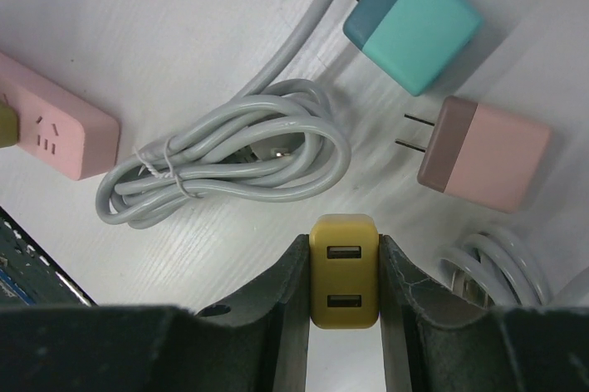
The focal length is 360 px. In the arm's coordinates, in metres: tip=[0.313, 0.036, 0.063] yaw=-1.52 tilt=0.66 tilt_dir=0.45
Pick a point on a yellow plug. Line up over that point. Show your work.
Yellow plug: at (344, 238)
Going straight down, the gripper lands at: (344, 241)
Gap right in the picture ≈ 0.004 m
Gap up in the picture ≈ 0.008 m
Picture right, in the arm's axes = (cos(yaw), sin(yaw)) = (cos(-1.52), sin(-1.52)) = (0.051, -0.999)
Picture up, in the arm's axes = (-sin(yaw), cos(yaw)) = (0.999, 0.051)
Move = gap right × picture right + gap up × picture up = 0.004 × (0.051, -0.999) + 0.008 × (0.999, 0.051) = (0.008, -0.004) m
Goal = tip + move = (0.313, 0.036) + (0.008, -0.004) = (0.321, 0.032) m
Length of the move = √(0.008² + (-0.004)²) = 0.009 m
Lined up before the move (within 0.02 m)? 0.009 < 0.02, so yes
